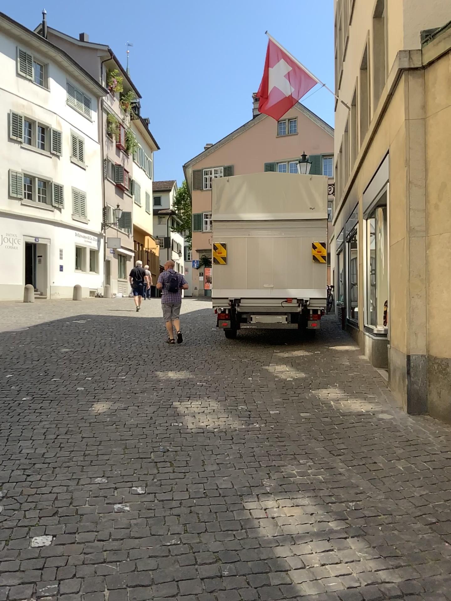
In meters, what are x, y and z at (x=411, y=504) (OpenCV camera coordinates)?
(1.19, 1.33, 3.23)

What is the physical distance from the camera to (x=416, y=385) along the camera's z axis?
4.91m

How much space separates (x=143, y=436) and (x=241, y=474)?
3.73 feet

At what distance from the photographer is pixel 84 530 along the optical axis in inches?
113

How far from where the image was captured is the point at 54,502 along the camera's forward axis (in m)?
3.19

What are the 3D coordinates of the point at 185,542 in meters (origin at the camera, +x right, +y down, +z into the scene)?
(-0.23, 1.35, 2.77)

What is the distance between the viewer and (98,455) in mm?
3984

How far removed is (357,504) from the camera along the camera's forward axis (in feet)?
10.6

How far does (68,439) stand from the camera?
4.34 metres

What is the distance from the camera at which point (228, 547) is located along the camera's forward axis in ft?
8.96

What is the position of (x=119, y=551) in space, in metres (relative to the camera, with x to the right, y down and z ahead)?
(-0.57, 1.35, 2.67)

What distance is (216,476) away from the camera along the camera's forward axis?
363 cm

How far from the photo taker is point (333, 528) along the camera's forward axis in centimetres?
295

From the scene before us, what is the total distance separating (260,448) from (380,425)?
127cm

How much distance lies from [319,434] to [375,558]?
186 centimetres
